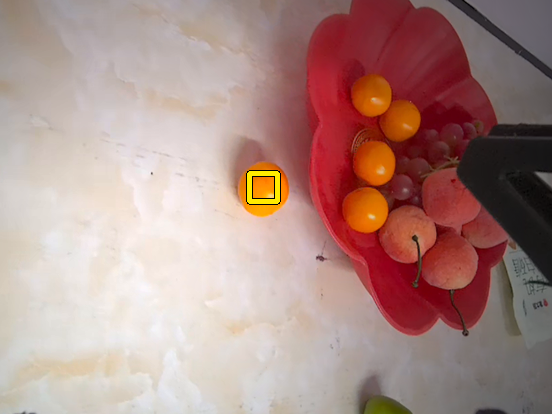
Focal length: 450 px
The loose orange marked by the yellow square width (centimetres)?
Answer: 3.2 centimetres
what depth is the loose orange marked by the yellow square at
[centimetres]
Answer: 27.7 centimetres
